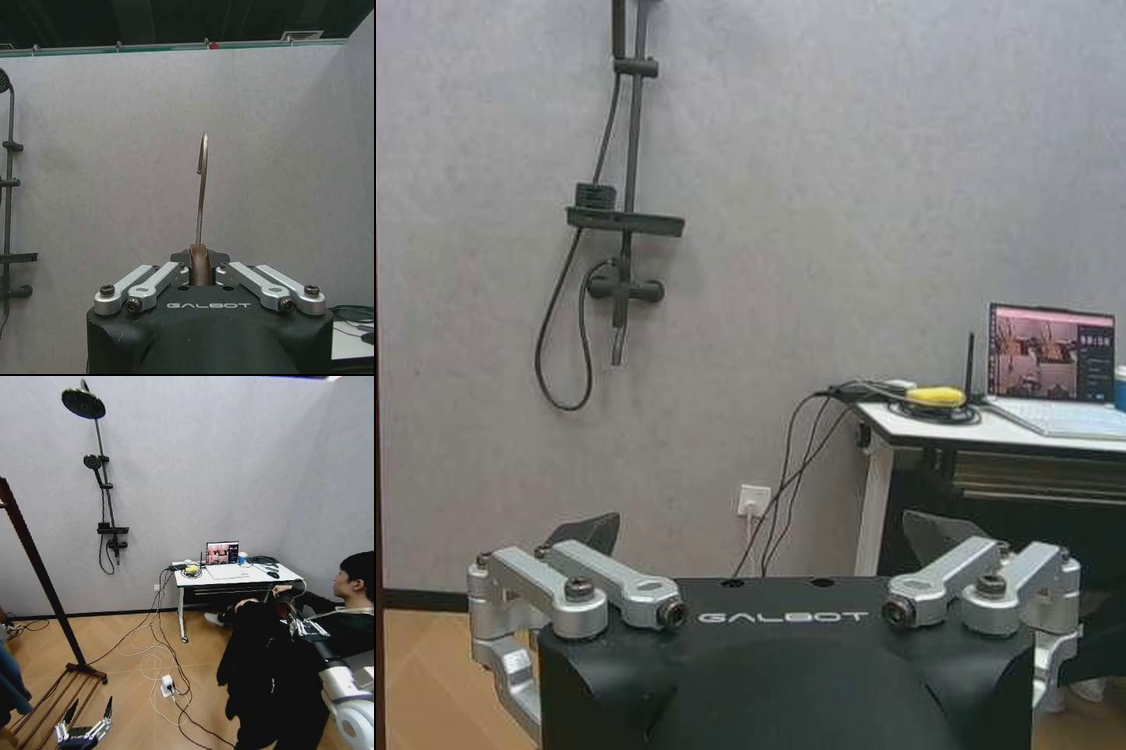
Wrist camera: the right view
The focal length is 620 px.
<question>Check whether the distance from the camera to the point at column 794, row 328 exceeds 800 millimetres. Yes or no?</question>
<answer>Yes.</answer>
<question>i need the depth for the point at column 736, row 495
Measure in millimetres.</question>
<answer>1711 millimetres.</answer>
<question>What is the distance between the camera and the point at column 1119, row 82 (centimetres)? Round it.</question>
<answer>161 centimetres.</answer>
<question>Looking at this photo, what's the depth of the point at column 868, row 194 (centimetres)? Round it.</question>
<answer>161 centimetres.</answer>
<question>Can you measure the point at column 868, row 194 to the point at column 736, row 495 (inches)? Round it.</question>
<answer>35 inches.</answer>
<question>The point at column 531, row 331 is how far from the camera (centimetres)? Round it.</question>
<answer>158 centimetres.</answer>
